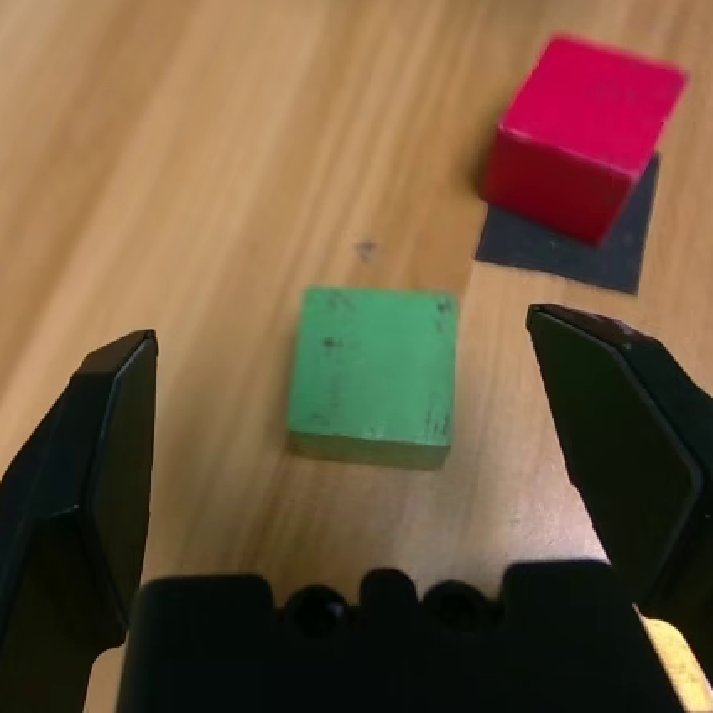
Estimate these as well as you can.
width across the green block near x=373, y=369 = 40 millimetres
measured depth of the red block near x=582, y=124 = 190 millimetres
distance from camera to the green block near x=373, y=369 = 171 millimetres
